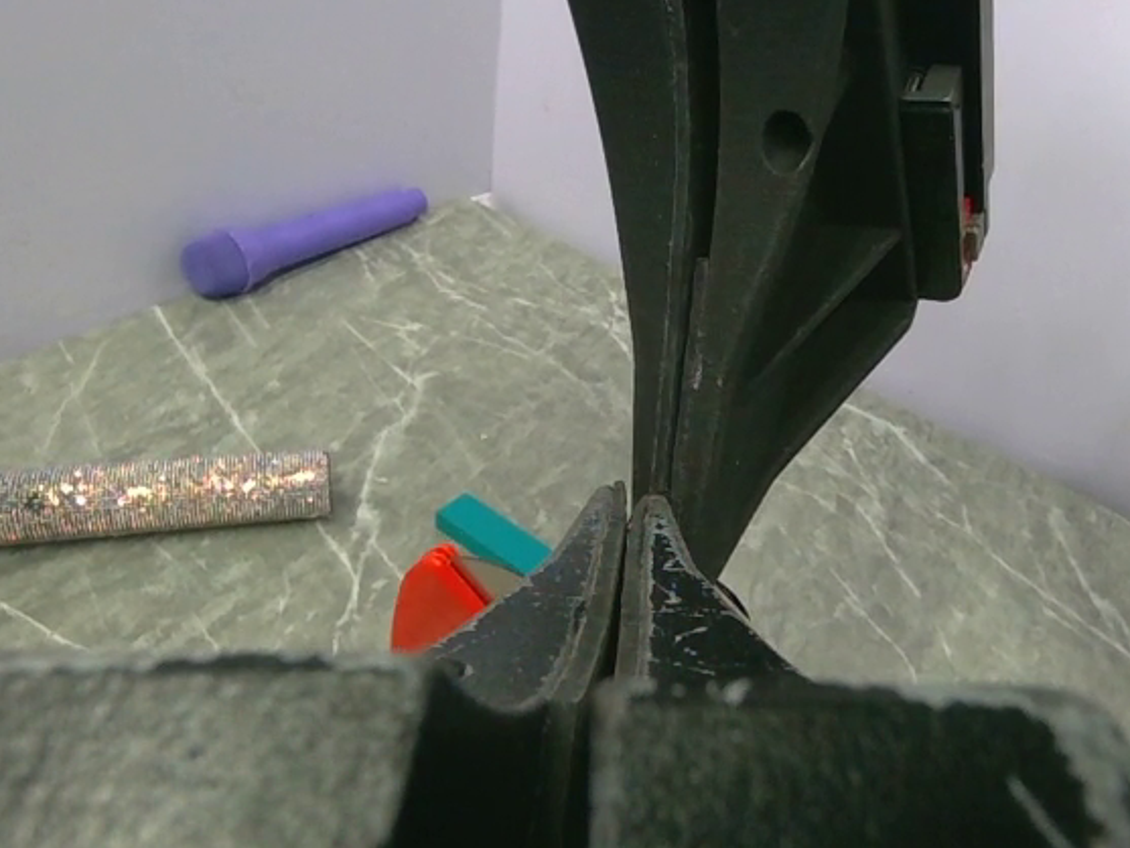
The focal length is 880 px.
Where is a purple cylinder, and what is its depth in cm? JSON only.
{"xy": [234, 258], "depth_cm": 65.3}
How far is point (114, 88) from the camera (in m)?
0.563
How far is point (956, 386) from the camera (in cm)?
72.9
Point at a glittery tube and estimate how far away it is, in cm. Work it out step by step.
Pixel: (90, 502)
Edge pixels: (125, 463), (130, 534)
Size in pixels = √((130 − 125)² + (534 − 463)²) = 71 px
True size ≈ 3.8 cm
Depth = focal length × true size / size in pixels = 880 × 3.8 / 71 = 47.1 cm
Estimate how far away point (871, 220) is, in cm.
17.0
